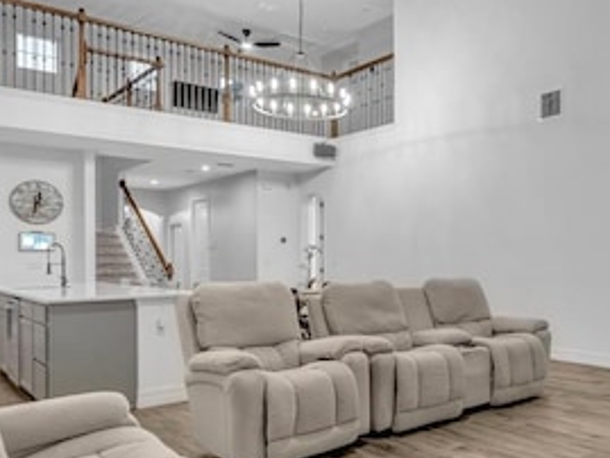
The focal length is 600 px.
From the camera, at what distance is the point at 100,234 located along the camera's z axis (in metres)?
10.9

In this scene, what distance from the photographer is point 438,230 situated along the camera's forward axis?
26.0ft

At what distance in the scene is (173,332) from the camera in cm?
535

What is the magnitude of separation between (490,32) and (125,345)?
5.36 metres

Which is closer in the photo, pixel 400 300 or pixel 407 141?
pixel 400 300

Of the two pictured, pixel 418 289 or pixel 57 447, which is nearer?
pixel 57 447

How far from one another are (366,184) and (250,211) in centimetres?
267

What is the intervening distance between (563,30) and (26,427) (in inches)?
242

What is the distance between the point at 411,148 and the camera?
8450mm

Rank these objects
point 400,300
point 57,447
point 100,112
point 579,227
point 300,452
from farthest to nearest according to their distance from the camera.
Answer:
point 100,112 > point 579,227 > point 400,300 > point 300,452 > point 57,447

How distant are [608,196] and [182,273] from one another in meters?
10.8

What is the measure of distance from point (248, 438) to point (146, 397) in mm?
2069

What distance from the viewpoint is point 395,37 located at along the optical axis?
8.89m

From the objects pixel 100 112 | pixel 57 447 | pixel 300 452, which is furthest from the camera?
pixel 100 112

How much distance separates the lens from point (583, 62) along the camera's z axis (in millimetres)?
5987

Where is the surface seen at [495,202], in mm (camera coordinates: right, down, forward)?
(2335, -320, 7058)

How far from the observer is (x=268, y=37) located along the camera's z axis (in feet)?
41.7

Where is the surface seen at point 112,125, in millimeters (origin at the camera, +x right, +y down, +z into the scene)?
(-2218, -1239, 8344)

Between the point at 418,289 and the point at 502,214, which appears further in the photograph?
the point at 502,214

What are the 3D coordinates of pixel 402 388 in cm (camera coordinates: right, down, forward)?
(65, 104, 383)

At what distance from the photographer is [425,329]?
4.66 metres

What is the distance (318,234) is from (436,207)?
313cm

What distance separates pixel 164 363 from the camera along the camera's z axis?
529cm
